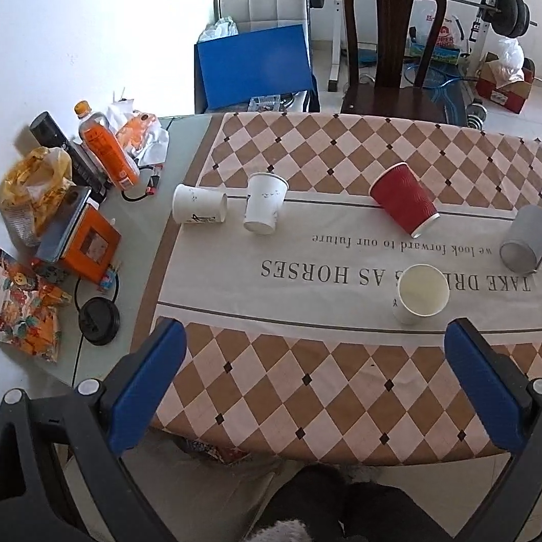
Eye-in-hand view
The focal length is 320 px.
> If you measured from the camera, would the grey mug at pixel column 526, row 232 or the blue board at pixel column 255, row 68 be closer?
The grey mug is closer to the camera.
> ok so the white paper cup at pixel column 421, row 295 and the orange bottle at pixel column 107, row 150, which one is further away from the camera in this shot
The orange bottle lies farther out.
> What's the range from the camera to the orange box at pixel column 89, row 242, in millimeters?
Around 470 mm.
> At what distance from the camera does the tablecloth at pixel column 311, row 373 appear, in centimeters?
Around 43.2 cm.
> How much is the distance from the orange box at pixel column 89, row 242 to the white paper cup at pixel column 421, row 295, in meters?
~0.580 m
